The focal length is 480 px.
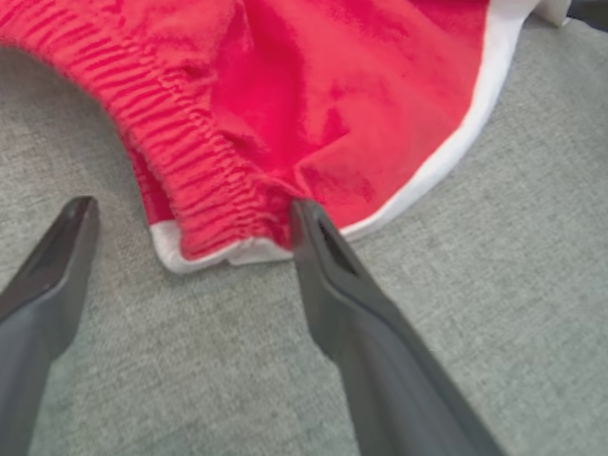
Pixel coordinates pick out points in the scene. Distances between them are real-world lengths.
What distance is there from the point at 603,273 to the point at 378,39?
9.8cm

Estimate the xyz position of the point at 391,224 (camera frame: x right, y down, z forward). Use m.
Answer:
(0.022, -0.001, 0.137)

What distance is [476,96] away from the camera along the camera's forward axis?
15.5cm

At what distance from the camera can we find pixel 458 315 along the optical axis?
0.137 meters

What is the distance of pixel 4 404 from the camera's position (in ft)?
0.191

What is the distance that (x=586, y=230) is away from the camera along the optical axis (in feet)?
0.561

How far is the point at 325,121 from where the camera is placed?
12.0cm

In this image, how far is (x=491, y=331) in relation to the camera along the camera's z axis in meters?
0.140

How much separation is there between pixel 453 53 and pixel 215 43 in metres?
0.085

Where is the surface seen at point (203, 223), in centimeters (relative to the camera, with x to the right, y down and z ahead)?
(-2.1, -0.1, 9.8)

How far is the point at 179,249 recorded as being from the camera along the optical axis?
100mm

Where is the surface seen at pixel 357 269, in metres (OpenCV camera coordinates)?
(0.009, 0.007, 0.089)

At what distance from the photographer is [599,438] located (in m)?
0.146

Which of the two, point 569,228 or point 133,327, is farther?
point 569,228

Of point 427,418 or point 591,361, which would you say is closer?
point 427,418

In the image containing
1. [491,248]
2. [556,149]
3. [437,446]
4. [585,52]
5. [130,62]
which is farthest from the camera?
[585,52]

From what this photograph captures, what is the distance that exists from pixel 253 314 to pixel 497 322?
0.068m

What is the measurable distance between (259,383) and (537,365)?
0.078 m

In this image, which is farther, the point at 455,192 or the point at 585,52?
the point at 585,52

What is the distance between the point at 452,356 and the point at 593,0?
15.7cm

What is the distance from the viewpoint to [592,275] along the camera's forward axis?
0.165 meters

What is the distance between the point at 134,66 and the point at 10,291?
5.0 cm

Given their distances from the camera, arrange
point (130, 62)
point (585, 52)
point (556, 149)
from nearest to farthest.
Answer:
point (130, 62), point (556, 149), point (585, 52)
